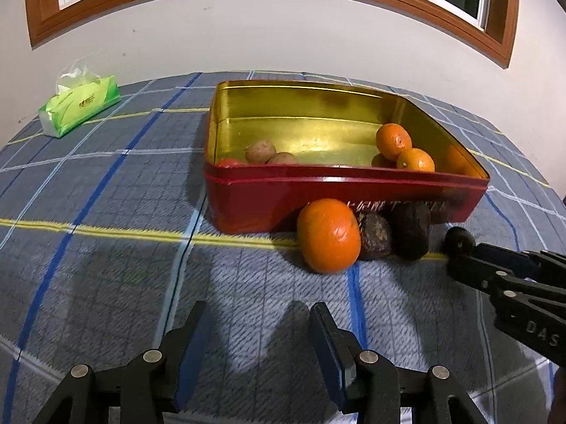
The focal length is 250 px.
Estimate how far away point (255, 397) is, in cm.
10.3
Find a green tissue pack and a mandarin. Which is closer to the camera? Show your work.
Green tissue pack: pixel (75, 104), depth ≈ 27.5 cm
Mandarin: pixel (327, 227), depth ≈ 12.3 cm
Comparison: 12.3 < 27.5
Closer: mandarin
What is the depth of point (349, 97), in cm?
25.7
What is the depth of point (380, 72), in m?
0.526
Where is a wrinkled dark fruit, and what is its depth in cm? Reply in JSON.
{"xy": [410, 217], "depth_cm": 14.0}
